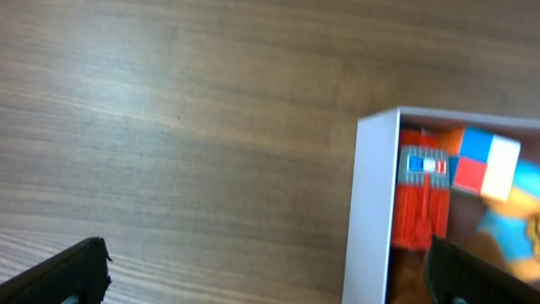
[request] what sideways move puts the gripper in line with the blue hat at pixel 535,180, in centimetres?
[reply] Roughly 22.4 cm to the right.
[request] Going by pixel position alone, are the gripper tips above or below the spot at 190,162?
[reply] The gripper tips appear below the spot at 190,162 in the photo.
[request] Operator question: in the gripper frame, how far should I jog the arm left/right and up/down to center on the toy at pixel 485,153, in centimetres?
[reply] It's 17.9 cm to the right and 5.9 cm down in the gripper's frame.
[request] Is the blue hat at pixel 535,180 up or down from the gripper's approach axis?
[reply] It's down.
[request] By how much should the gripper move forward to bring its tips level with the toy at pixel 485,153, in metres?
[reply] Approximately 0.168 m.
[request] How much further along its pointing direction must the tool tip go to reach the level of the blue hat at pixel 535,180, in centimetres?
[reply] 16.0 cm ahead.
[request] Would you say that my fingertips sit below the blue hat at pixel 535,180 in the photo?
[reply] Yes.
